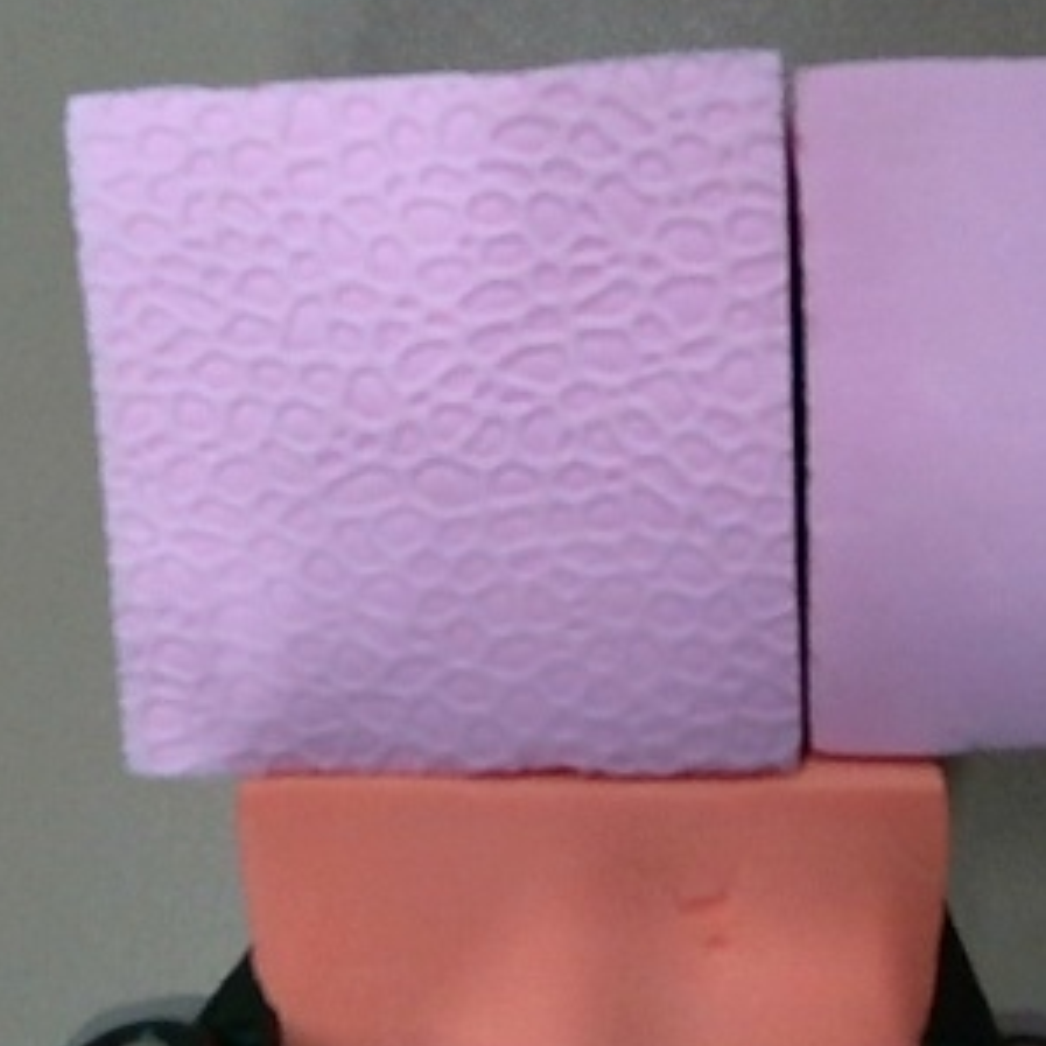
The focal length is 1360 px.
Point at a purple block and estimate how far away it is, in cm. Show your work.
Position in the image: (442, 334)
Edge pixels: (98, 435), (791, 409)
Size in pixels = sqrt((791 - 98)**2 + (435 - 409)**2) = 693 px
True size ~ 5.9 cm
Distance = focal length * true size / size in pixels = 1360 * 5.9 / 693 = 11.6 cm
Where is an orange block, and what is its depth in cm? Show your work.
Position in the image: (599, 1016)
Edge pixels: (285, 1025), (921, 1025)
Size in pixels = 921 - 285 = 636 px
True size ~ 5.8 cm
Distance = focal length * true size / size in pixels = 1360 * 5.8 / 636 = 12.4 cm
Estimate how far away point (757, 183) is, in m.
0.109
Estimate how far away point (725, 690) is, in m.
0.115
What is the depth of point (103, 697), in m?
0.185
